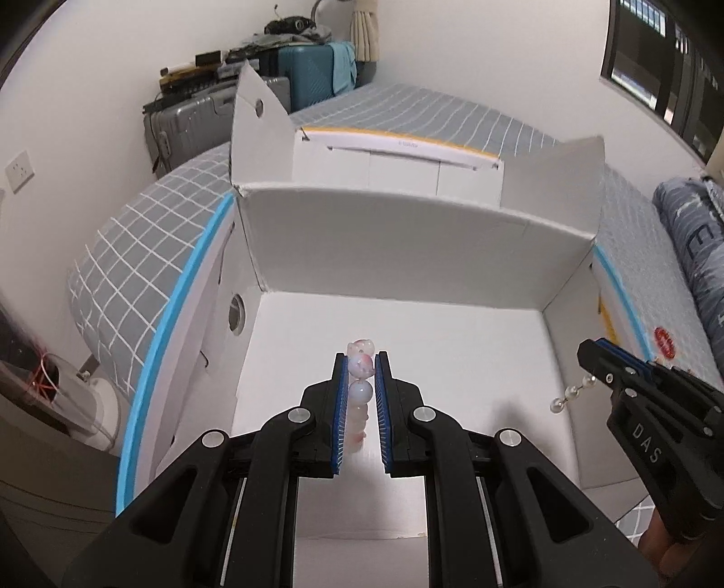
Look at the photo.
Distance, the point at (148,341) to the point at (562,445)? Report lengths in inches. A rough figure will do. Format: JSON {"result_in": 17}
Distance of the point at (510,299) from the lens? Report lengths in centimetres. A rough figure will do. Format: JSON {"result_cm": 27}
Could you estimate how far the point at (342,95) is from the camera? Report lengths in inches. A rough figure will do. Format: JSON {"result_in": 33}
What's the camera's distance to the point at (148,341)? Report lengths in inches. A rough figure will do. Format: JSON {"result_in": 9}
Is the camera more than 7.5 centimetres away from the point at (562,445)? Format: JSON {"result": true}
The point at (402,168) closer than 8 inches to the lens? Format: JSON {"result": false}
